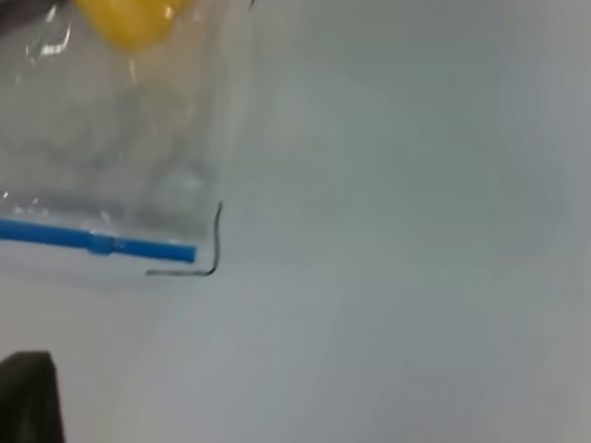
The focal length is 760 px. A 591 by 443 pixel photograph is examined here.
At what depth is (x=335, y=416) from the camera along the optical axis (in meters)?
0.386

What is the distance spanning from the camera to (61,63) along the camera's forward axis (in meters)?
0.464

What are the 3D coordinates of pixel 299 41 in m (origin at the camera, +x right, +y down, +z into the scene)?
(0.003, -0.105, 0.447)

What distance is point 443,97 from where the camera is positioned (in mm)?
419

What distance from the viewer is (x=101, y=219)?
0.444 m

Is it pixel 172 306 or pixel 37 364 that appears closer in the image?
pixel 37 364

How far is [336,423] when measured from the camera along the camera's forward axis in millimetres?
385

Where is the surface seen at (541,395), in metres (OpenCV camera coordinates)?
(0.118, 0.083, 0.368)

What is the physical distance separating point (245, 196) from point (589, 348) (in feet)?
0.641

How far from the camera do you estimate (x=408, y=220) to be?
405mm

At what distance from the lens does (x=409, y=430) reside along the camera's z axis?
0.376 metres

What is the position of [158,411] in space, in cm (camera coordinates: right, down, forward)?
(-7.2, 10.0, 40.8)

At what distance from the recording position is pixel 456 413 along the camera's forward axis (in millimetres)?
374

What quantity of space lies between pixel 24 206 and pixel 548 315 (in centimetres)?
29.9

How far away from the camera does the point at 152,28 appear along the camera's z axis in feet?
1.362

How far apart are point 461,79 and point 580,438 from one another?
0.194m

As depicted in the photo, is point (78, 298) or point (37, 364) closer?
point (37, 364)

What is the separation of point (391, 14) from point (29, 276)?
0.255 m

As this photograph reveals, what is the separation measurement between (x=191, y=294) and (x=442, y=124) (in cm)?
16.5

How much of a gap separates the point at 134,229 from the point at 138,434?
0.365ft

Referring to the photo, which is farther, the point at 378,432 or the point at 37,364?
the point at 378,432
